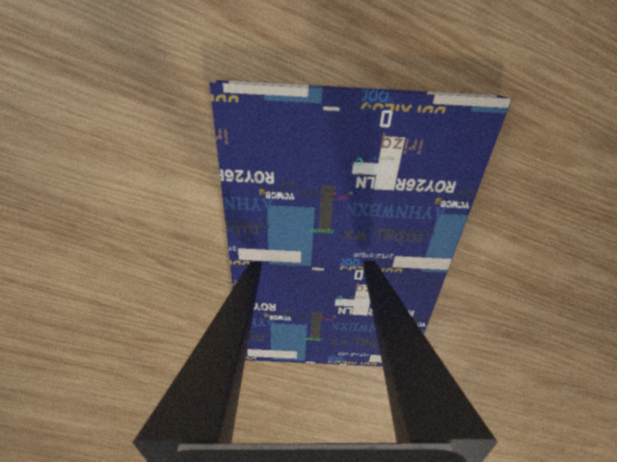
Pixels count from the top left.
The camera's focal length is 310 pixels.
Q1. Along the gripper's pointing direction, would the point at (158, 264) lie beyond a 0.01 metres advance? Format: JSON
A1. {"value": true}

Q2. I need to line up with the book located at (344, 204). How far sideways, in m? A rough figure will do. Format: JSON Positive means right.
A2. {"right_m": 0.02}

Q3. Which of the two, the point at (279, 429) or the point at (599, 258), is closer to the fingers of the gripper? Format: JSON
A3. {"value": "point at (599, 258)"}

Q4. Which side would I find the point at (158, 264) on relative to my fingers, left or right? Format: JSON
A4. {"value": "left"}

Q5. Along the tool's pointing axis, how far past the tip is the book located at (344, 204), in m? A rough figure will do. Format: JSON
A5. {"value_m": 0.01}

